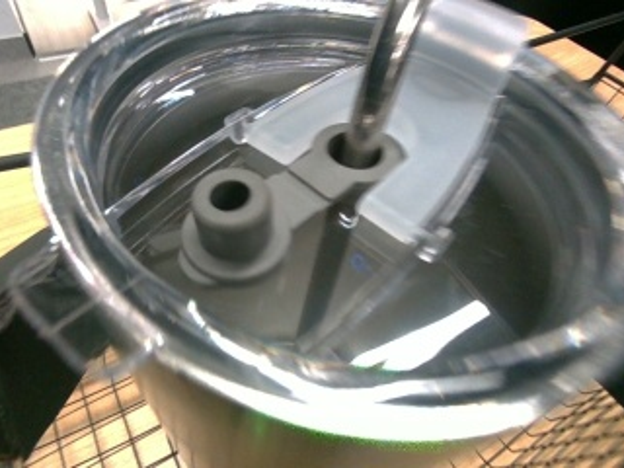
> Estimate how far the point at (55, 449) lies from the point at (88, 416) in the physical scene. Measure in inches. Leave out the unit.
0.7
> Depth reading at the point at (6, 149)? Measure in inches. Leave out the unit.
10.8
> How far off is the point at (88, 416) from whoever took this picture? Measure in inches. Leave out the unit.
7.1
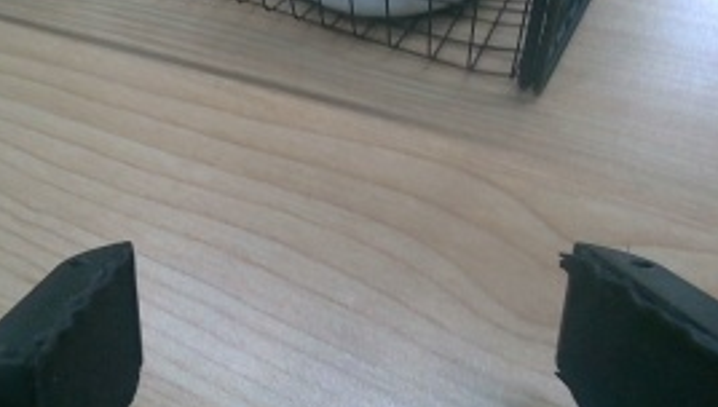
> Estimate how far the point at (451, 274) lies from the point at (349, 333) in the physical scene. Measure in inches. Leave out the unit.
1.1
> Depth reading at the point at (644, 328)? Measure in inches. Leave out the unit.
3.1
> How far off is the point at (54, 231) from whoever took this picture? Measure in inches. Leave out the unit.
6.2
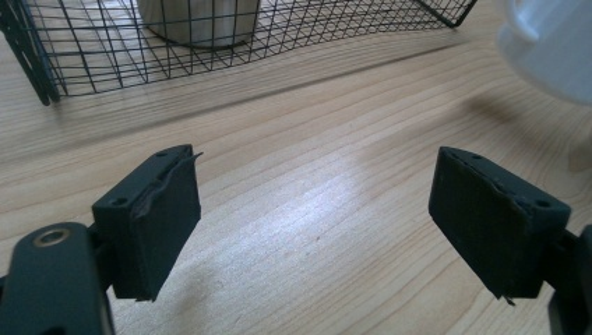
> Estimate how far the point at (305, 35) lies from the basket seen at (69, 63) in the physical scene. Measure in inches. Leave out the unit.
6.6
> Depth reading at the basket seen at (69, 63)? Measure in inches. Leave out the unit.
7.1
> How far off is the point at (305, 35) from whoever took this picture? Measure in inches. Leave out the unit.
9.9
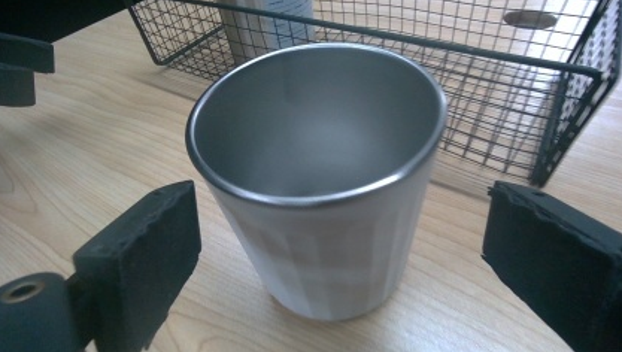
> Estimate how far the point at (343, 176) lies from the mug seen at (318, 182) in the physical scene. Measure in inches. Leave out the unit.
0.5
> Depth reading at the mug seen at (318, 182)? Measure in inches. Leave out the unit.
6.7
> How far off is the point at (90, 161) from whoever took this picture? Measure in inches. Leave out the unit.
10.4
